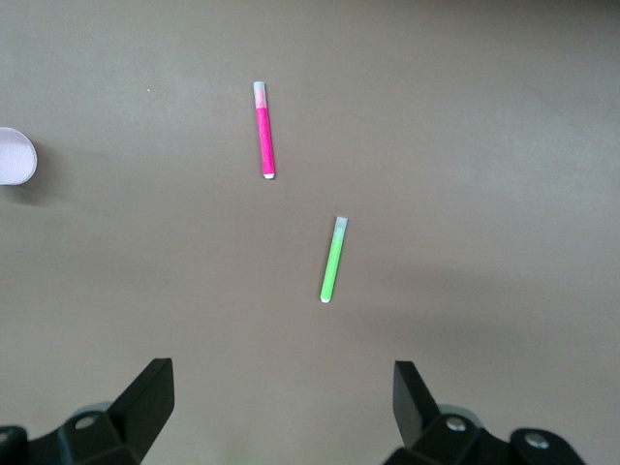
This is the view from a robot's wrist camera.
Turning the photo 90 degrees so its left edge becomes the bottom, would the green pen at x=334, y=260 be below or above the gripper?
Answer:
above
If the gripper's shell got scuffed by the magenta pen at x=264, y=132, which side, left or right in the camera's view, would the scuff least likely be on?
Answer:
right
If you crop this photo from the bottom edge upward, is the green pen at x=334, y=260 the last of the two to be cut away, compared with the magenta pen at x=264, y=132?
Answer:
no
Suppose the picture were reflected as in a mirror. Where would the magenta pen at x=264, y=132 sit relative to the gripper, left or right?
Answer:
right
